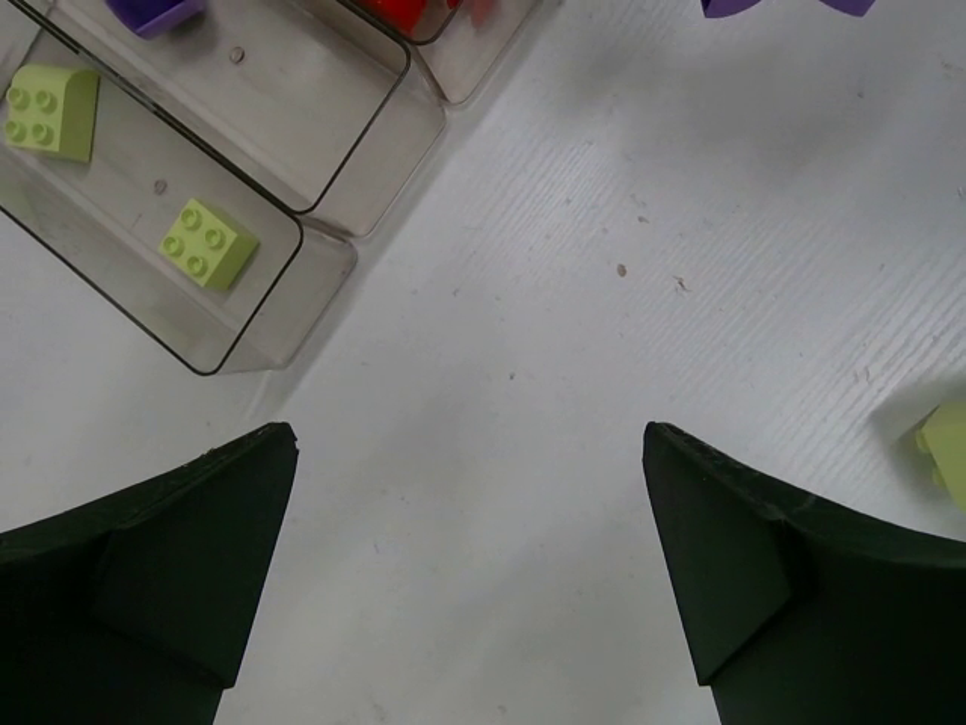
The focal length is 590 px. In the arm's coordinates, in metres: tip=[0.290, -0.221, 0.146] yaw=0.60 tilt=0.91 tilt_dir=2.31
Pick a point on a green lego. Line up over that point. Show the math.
Green lego: at (941, 437)
Going straight down, the gripper lands at: (527, 407)
Offset right in the picture ≈ 0.168 m
Offset up in the picture ≈ -0.011 m
Picture right, in the arm's axes = (cos(yaw), sin(yaw)) = (cos(0.60), sin(0.60)) = (0.825, 0.565)
Picture up, in the arm's axes = (-sin(yaw), cos(yaw)) = (-0.565, 0.825)
Move = offset right × picture right + offset up × picture up = 0.168 × (0.825, 0.565) + (-0.011) × (-0.565, 0.825) = (0.145, 0.086) m
Target = tip + move = (0.290, -0.221) + (0.145, 0.086) = (0.435, -0.135) m
Length of the move = √(0.145² + 0.086²) = 0.169 m
Lined up already (within 0.02 m)? 0.169 ≥ 0.02, so no
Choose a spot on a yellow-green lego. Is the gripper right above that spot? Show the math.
Yellow-green lego: at (52, 101)
Going straight down, the gripper lands at: (527, 407)
Offset right in the picture ≈ -0.232 m
Offset up in the picture ≈ 0.154 m
Picture right, in the arm's axes = (cos(yaw), sin(yaw)) = (cos(0.60), sin(0.60)) = (0.825, 0.565)
Picture up, in the arm's axes = (-sin(yaw), cos(yaw)) = (-0.565, 0.825)
Move = offset right × picture right + offset up × picture up = -0.232 × (0.825, 0.565) + 0.154 × (-0.565, 0.825) = (-0.278, -0.004) m
Target = tip + move = (0.290, -0.221) + (-0.278, -0.004) = (0.012, -0.225) m
Length of the move = √((-0.278)² + (-0.004)²) = 0.278 m
Lined up (within 0.02 m)? 0.278 ≥ 0.02, so no
